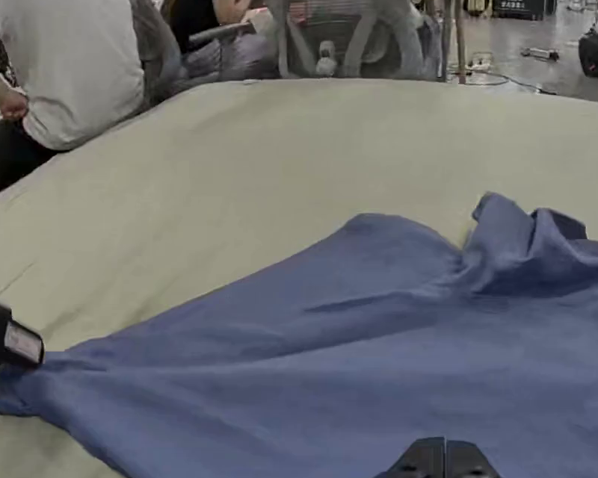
Looking at the spot at pixel x=344, y=19 and the spot at pixel x=212, y=349, what sits nearer the lens is the spot at pixel x=212, y=349.
Relative to the camera, the spot at pixel x=175, y=137 sits at a depth of 87.9 centimeters.
The camera sees the spot at pixel x=392, y=323 at a depth of 31.7 centimeters.
The spot at pixel x=108, y=181 is at a depth of 74.4 centimeters.
In this image, the depth of the spot at pixel x=214, y=23 is roughly 163.5 centimeters.
The estimated distance from the spot at pixel x=214, y=23 to the spot at pixel x=175, y=137 is 101.0 centimeters.
Looking through the camera, the spot at pixel x=145, y=116 is about 114.6 centimeters away.
